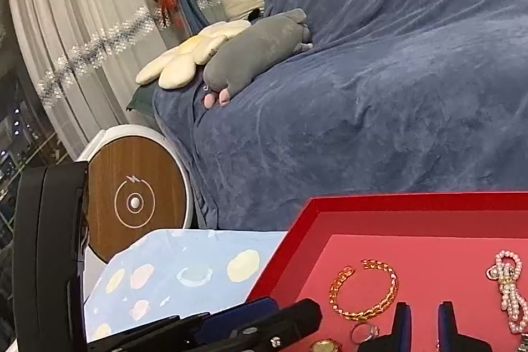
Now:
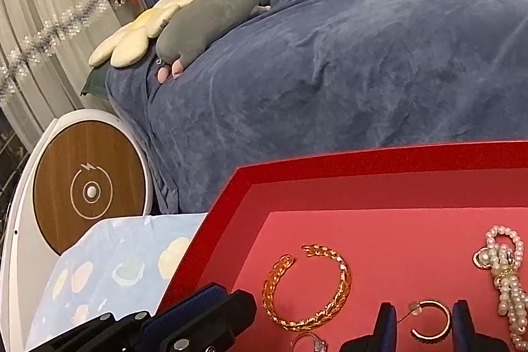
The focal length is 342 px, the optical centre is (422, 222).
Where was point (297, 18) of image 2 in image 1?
[340, 60]
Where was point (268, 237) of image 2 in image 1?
[331, 253]
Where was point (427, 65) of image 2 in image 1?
[457, 114]
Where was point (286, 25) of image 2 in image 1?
[330, 67]
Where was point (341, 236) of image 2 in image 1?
[390, 254]
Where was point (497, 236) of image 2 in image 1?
[504, 257]
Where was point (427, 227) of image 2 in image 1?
[455, 251]
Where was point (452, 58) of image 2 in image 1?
[479, 108]
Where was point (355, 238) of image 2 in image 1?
[401, 256]
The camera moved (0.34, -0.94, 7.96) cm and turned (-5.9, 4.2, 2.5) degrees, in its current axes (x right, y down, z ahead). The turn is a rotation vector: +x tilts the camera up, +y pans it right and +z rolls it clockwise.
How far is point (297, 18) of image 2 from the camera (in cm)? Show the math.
Same point in image 1: (340, 60)
Lens distortion: too large to triangulate
Estimated depth ≈ 69.5 cm
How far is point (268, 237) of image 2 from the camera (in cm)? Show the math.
Same point in image 1: (331, 253)
Lens distortion: too large to triangulate
Estimated depth ≈ 23.4 cm
